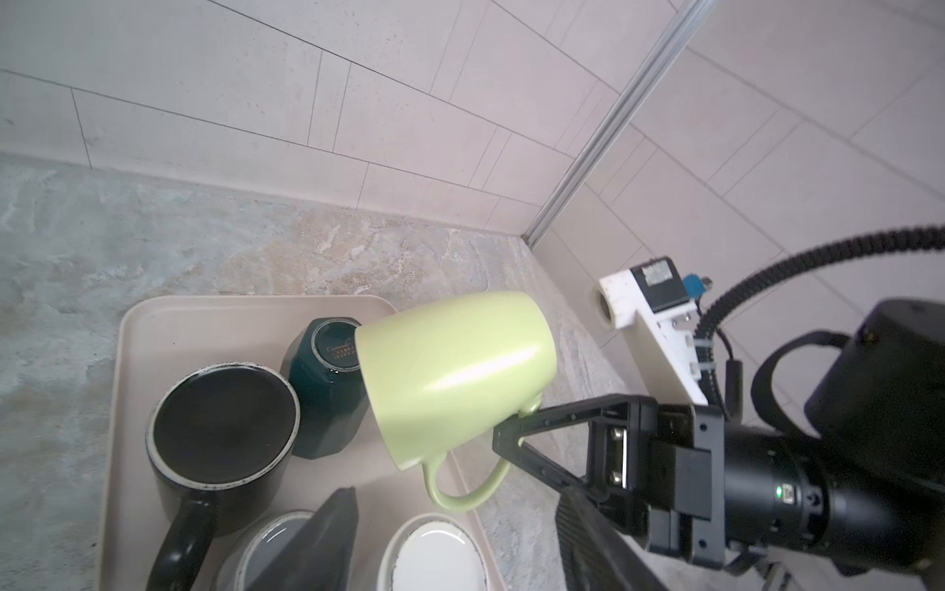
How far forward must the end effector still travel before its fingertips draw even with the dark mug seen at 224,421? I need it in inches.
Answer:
about 3.5 in
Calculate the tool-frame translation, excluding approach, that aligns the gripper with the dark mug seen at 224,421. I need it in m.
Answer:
left 0.143 m / down 0.060 m
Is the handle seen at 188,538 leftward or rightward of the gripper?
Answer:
left
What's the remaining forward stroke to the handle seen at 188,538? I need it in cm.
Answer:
about 4.2 cm
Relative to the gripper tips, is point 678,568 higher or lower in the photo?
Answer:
lower
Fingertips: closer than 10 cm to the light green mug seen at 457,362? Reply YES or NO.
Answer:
YES
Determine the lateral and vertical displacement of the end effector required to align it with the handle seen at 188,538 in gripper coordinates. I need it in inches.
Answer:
left 5.6 in / down 3.6 in
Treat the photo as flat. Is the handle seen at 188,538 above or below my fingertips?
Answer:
below
